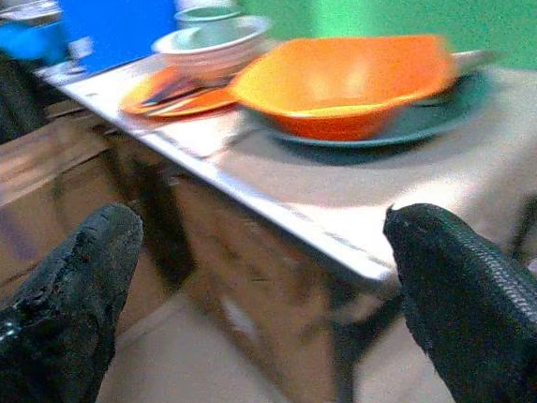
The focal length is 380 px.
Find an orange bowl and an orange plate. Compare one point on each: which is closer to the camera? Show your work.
Orange bowl: pixel (329, 88), depth ≈ 38.3 cm
Orange plate: pixel (206, 100), depth ≈ 45.7 cm
Depths: 38.3 < 45.7
Closer: orange bowl
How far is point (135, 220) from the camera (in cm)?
9.6
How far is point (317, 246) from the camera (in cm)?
24.0
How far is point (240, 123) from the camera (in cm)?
40.1
